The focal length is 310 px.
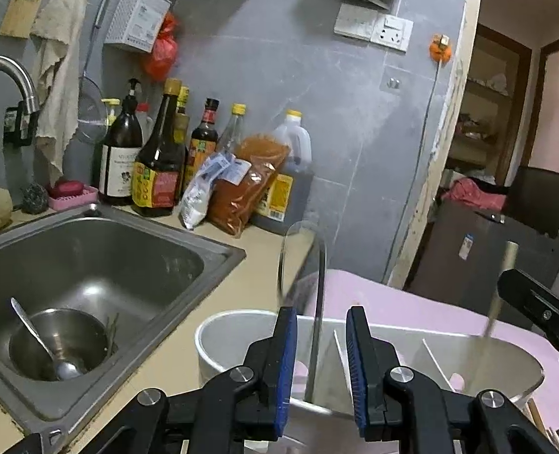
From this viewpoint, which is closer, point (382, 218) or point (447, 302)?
point (382, 218)

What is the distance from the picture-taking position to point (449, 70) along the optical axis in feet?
1.819

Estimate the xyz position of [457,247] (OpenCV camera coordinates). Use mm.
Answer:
(749, 82, 1131)

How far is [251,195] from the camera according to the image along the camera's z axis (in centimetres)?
58.1

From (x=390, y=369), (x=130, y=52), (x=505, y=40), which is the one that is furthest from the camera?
(x=505, y=40)

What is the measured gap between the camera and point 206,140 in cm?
66.3

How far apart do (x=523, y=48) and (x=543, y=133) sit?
700 mm

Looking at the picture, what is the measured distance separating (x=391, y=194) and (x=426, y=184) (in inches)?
3.47

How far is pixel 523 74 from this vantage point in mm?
1358

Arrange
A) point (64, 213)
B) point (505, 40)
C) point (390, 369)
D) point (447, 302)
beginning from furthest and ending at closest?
point (505, 40), point (447, 302), point (64, 213), point (390, 369)

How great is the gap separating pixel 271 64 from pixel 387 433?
0.731m

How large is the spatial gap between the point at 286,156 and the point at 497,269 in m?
0.954

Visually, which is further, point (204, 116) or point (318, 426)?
point (204, 116)

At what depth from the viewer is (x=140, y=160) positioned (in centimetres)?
54.2

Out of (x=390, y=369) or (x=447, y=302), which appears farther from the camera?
(x=447, y=302)

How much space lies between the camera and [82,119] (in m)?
0.530

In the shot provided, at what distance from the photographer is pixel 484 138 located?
1627 millimetres

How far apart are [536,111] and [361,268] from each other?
171.0cm

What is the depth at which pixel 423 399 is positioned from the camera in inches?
2.39

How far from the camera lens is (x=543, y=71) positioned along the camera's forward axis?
3.933ft

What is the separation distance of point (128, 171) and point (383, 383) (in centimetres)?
62.1

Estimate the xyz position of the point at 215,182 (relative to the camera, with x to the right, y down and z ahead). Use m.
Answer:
(-0.128, -0.087, 0.592)

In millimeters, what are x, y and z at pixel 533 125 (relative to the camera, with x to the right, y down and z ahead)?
(1542, -664, 1317)
